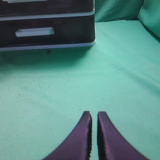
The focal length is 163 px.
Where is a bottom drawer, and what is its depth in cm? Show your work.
Position in the image: (40, 31)
Edge pixels: (40, 18), (42, 48)
Apparent size = sqrt((42 - 40)^2 + (48 - 18)^2) = 30 px
True size ≈ 8.6 cm
Depth = focal length * true size / apparent size = 163 * 8.6 / 30 = 46.7 cm
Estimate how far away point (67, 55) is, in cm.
47.0
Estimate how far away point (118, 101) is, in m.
0.32
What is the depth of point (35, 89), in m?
0.36
